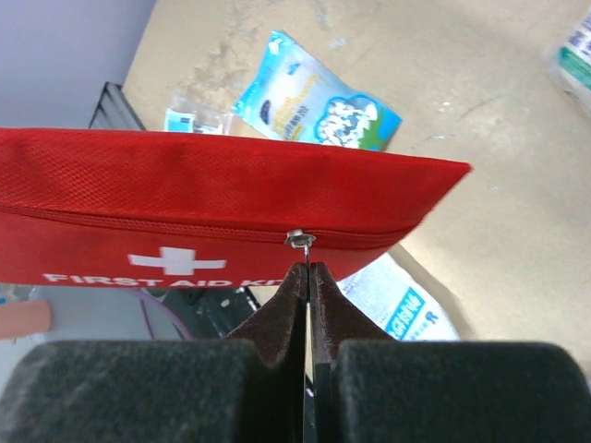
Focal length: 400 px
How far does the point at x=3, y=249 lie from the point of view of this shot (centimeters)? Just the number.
14.0
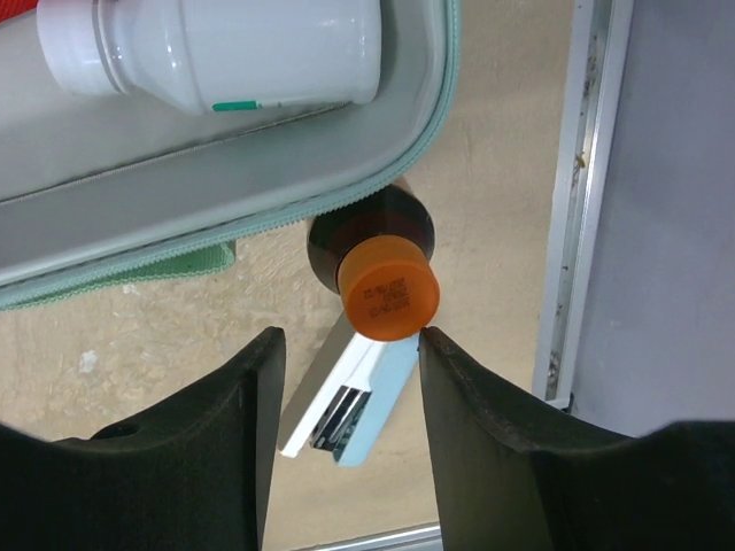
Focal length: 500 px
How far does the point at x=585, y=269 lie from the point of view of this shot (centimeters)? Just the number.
29.9
